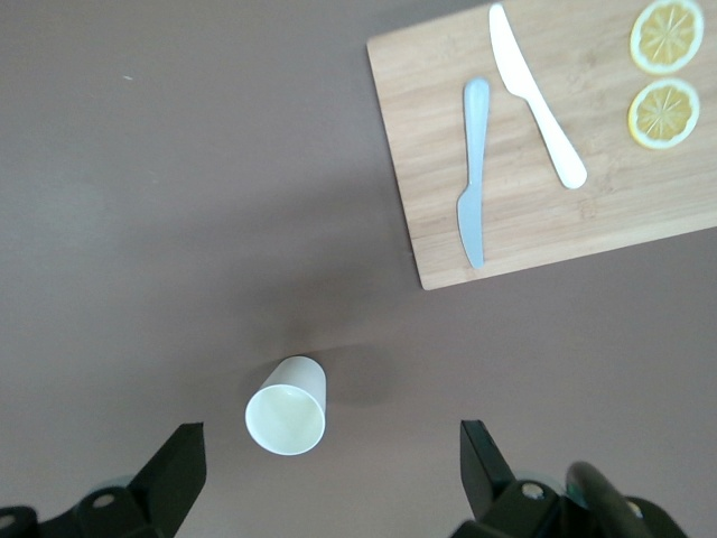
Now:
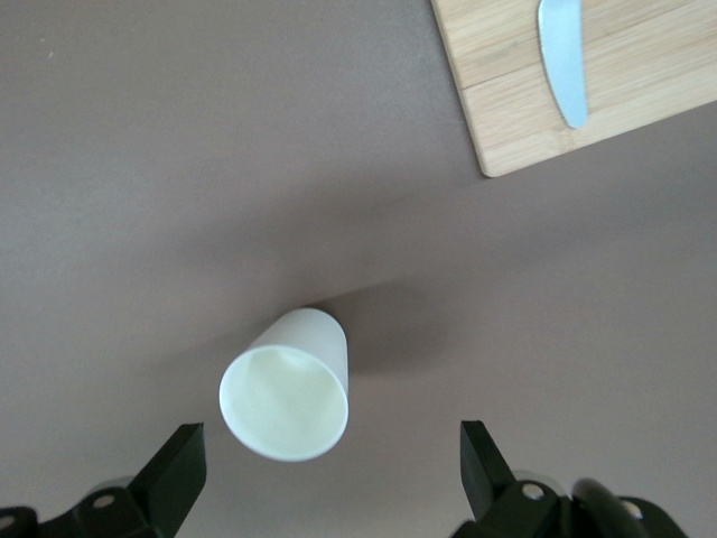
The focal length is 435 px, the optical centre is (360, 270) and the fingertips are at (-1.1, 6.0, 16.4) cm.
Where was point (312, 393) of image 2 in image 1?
[301, 413]
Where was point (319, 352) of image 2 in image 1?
[308, 388]
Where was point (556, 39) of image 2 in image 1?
[466, 219]
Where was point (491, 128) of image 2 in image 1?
[427, 262]
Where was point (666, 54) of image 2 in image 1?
[528, 234]
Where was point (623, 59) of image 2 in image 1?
[504, 234]
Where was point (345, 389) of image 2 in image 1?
[324, 411]
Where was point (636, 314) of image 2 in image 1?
[513, 379]
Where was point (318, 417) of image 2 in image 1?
[305, 428]
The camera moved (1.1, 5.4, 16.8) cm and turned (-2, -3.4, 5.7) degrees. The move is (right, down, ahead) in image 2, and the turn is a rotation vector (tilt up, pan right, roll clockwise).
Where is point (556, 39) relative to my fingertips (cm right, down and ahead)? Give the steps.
Same point in image 1: (466, 219)
Lens distortion: small
With the camera's turn undone = (466, 219) rotated by (2, 3.4, -5.7) degrees = (488, 191)
Parallax in y = 191 - 39 = 152 px
Pixels from centre = 191 - 270 = -79 px
Depth = (focal length * move down - pixels from centre * move ahead) / parallax = (435 * 5.4 - (-79) * 16.8) / 152 = (2349 - (-1327.2)) / 152 = 3676.2 / 152 = 24.2 cm
Right of the camera: about 11.0 cm
Down from the camera: about -13.0 cm
From the fingertips = (right, down, depth) - fingertips = (11.0, -13.0, 24.2) - (-1.1, 6.0, 16.4) = (12.1, -19.0, 7.8) cm
Would closing now pinch that exact spot? no
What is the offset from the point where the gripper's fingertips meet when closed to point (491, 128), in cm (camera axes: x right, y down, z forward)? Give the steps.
Same point in image 1: (427, 262)
Lens distortion: small
With the camera's turn undone = (427, 262) rotated by (2, 3.4, -5.7) degrees = (452, 239)
Parallax in y = 239 - 128 = 111 px
Pixels from centre = 239 - 270 = -31 px
Depth = (focal length * move down - pixels from centre * move ahead) / parallax = (435 * 5.4 - (-31) * 16.8) / 111 = (2349 - (-520.8)) / 111 = 2869.8 / 111 = 25.9 cm
Right of the camera = (x - centre x) * depth / focal length = (491 - 360) * 25.9 / 435 = 7.8 cm
Down from the camera = (y - centre y) * depth / focal length = (128 - 270) * 25.9 / 435 = -8.5 cm
From the fingertips = (right, down, depth) - fingertips = (7.8, -8.5, 25.9) - (-1.1, 6.0, 16.4) = (8.9, -14.5, 9.5) cm
Would closing now pinch that exact spot? no
